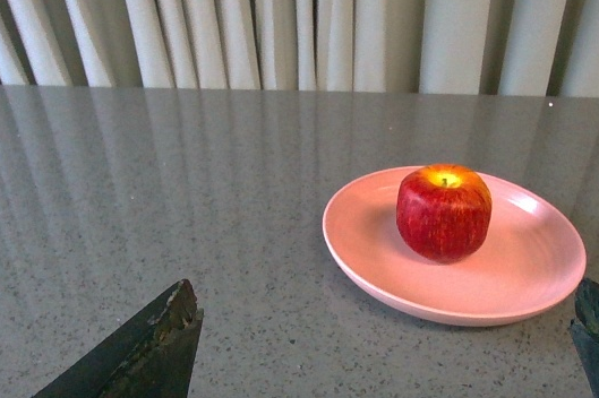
* **the apple forward offset from the gripper tips along the tool axis:** 18.5 cm
* **fingertip-to-plate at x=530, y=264 distance:** 27.2 cm
* **the apple L/R of the fingertips:** right
